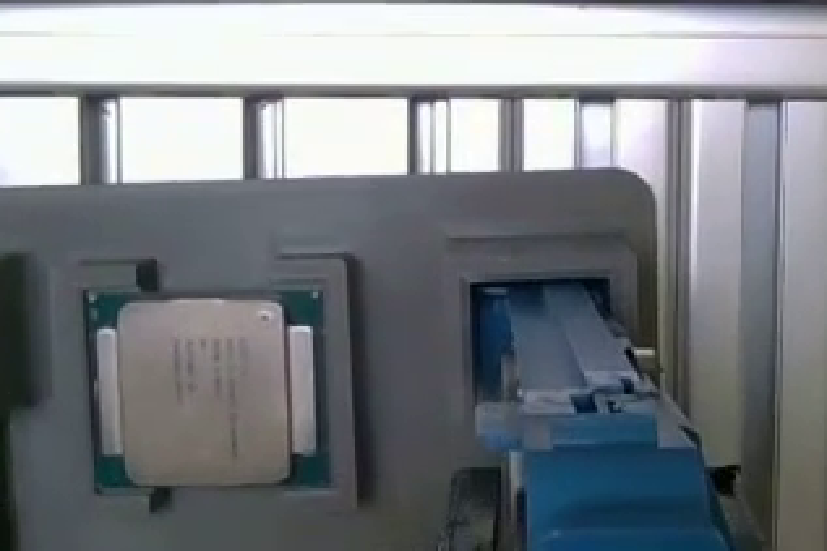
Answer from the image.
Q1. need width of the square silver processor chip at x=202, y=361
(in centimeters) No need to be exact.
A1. 4 cm.

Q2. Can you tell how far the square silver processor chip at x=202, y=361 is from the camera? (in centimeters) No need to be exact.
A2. 23 cm.

